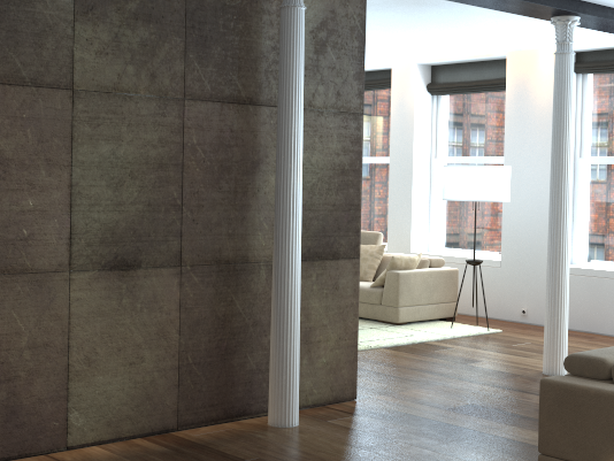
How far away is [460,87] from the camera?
12.3 m

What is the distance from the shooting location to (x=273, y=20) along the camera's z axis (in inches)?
256

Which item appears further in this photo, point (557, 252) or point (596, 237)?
point (596, 237)

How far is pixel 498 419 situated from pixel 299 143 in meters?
2.25

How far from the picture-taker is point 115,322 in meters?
5.82

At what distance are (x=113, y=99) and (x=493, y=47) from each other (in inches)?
244

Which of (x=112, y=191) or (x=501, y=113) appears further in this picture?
(x=501, y=113)

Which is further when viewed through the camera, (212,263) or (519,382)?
(519,382)

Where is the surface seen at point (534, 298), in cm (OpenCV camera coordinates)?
(249, 74, 1134)

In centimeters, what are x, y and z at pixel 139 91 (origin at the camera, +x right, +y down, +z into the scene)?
(-97, -80, 585)

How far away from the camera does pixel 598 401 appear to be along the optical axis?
485 centimetres

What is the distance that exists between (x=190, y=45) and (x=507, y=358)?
4.54m

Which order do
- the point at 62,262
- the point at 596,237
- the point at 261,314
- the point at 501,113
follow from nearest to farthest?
the point at 62,262, the point at 261,314, the point at 596,237, the point at 501,113

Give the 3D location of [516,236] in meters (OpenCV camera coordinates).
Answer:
(2.34, 0.06, 11.48)

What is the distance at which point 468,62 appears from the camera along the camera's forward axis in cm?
1230

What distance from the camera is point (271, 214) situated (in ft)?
21.6

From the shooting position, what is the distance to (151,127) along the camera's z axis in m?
5.92

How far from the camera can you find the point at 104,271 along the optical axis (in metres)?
5.75

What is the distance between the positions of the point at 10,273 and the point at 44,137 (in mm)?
751

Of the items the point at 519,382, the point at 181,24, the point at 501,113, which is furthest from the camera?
the point at 501,113

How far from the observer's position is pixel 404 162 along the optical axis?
41.7 ft

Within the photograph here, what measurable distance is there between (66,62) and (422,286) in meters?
6.31

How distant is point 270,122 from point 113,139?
3.89 ft
